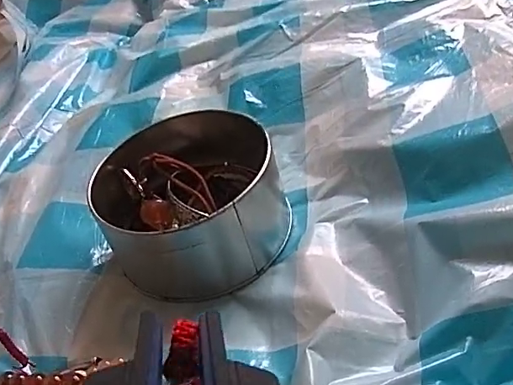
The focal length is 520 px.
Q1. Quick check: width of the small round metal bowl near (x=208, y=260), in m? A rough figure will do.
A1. Approximately 0.09 m.

